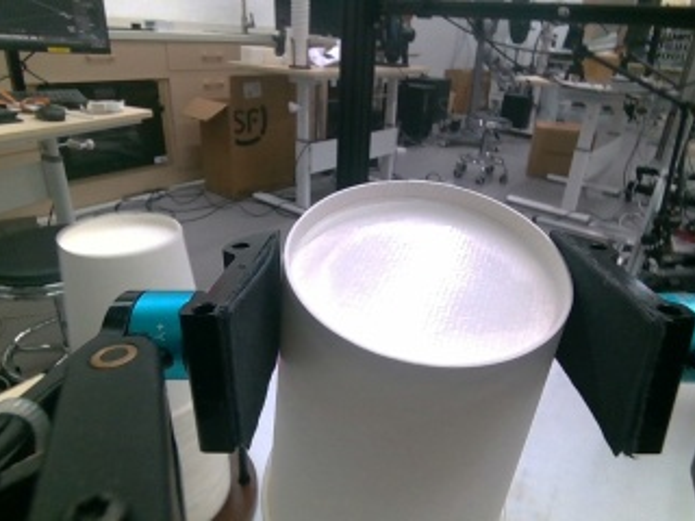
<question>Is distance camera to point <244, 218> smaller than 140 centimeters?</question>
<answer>No.</answer>
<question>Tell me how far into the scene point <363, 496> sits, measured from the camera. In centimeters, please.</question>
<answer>~8.6 centimeters.</answer>
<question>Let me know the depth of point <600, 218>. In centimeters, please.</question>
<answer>~257.6 centimeters.</answer>
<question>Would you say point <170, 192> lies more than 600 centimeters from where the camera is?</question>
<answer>No.</answer>
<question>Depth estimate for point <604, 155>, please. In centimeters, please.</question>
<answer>~273.7 centimeters.</answer>
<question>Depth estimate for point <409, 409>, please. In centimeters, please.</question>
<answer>~7.6 centimeters.</answer>
